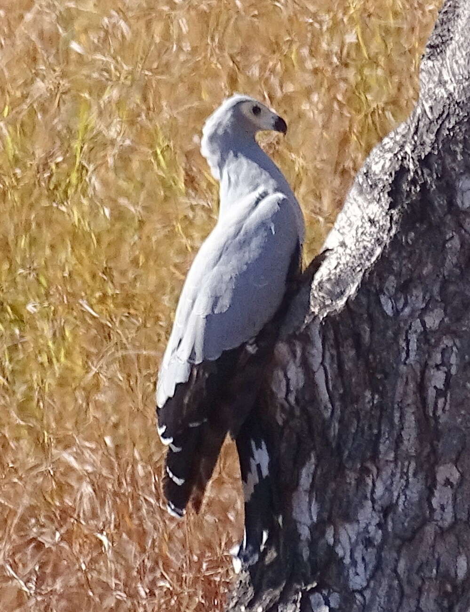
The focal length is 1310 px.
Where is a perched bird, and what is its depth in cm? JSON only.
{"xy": [230, 311], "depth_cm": 143.7}
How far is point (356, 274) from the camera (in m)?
1.40
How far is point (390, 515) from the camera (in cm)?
141.4
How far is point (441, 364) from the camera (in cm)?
138.3
